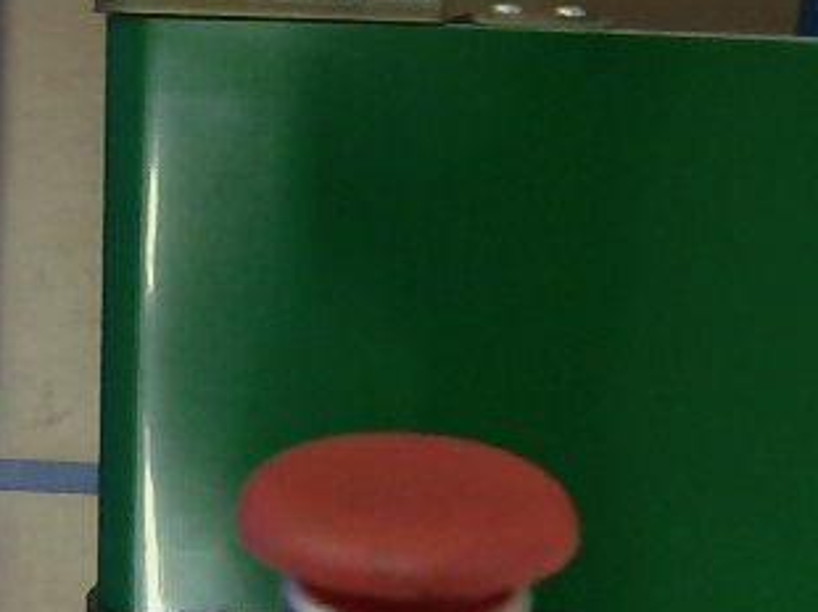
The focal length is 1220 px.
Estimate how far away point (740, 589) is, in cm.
30.7
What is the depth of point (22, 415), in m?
0.374
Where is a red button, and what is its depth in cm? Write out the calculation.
Location: (399, 526)
Endpoints: (241, 528), (576, 528)
Apparent size = 576 - 241 = 335 px
Actual size ≈ 3.8 cm
Depth = focal length × actual size / apparent size = 1220 × 3.8 / 335 = 13.8 cm
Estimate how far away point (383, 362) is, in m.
0.299
